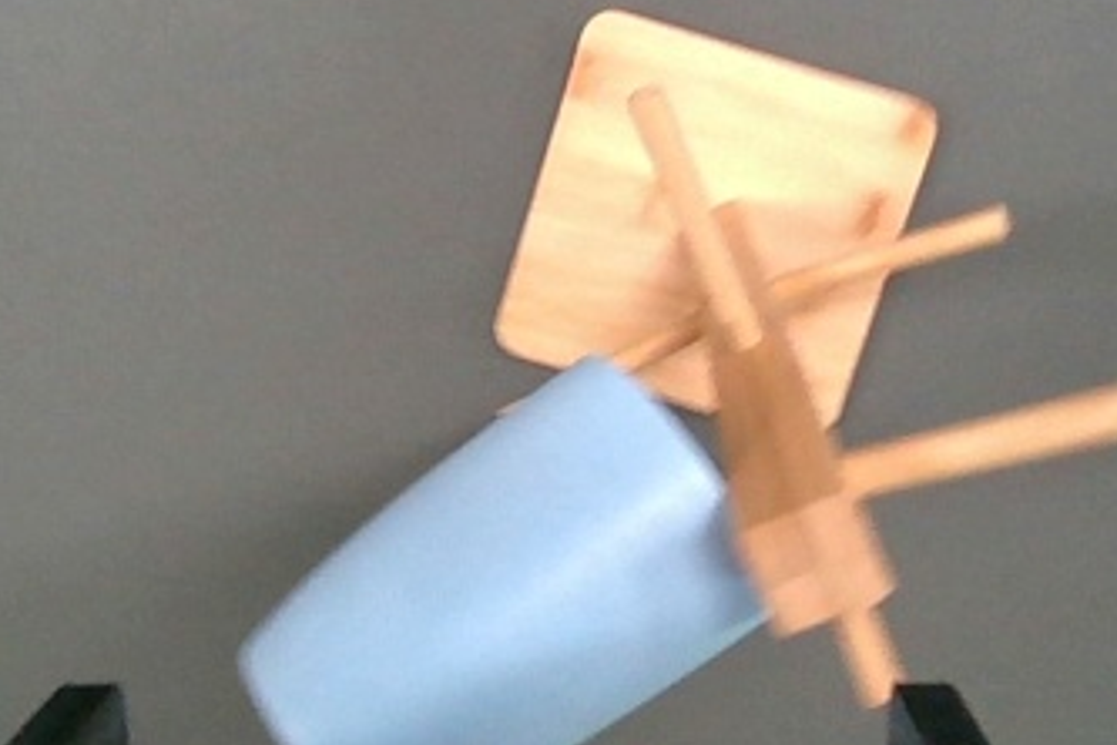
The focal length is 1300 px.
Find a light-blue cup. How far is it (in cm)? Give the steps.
Location: (548, 578)
Edges: (414, 483), (585, 740)
Size in pixels = sqrt((585 - 414)^2 + (740 - 483)^2) = 309 px
Real size: about 6.9 cm
Distance from the camera = focal length * real size / size in pixels = 1300 * 6.9 / 309 = 29.0 cm
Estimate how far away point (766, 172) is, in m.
0.575
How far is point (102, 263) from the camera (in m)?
0.609
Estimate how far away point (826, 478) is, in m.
0.267
